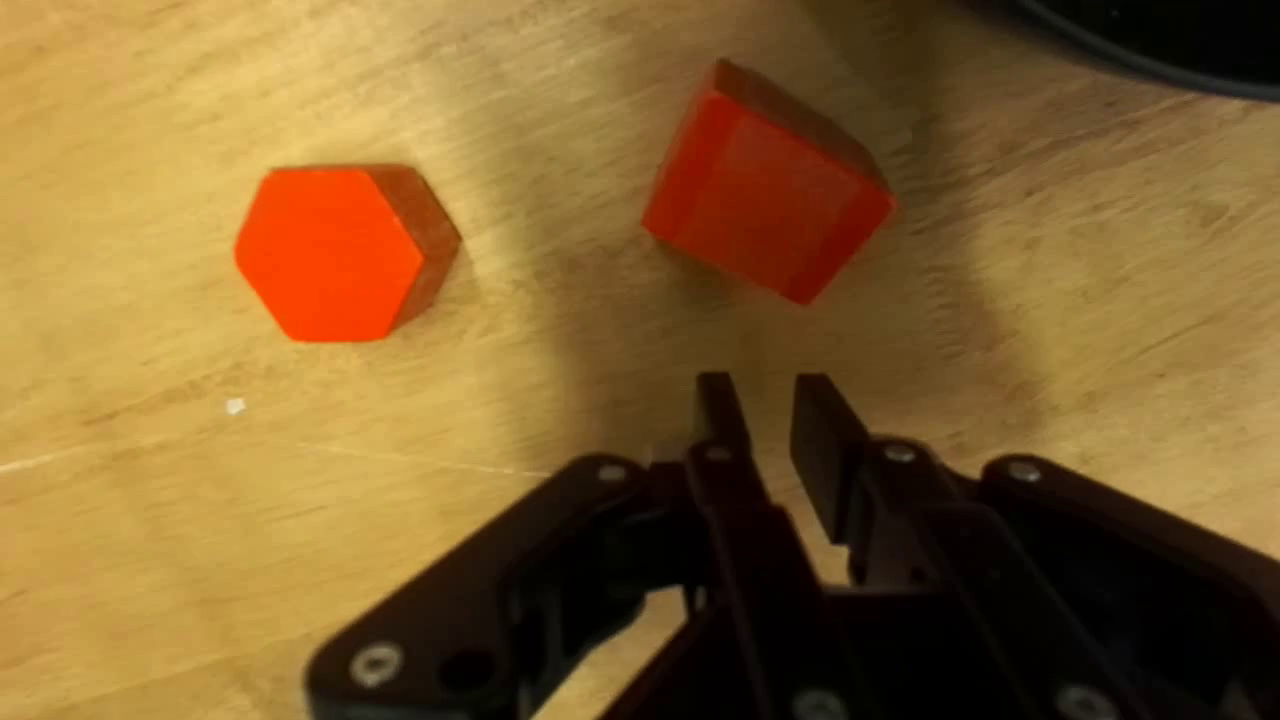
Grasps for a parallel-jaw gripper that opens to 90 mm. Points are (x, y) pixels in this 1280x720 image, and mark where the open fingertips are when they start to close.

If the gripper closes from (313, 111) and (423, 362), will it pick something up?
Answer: Yes

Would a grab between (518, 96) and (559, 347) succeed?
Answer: No

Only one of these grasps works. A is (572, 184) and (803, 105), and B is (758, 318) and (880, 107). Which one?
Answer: B

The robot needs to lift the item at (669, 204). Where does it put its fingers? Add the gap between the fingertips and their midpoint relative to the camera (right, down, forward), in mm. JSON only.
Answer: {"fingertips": [[632, 111], [887, 252]], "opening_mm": 64, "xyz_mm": [26, -39, 160]}

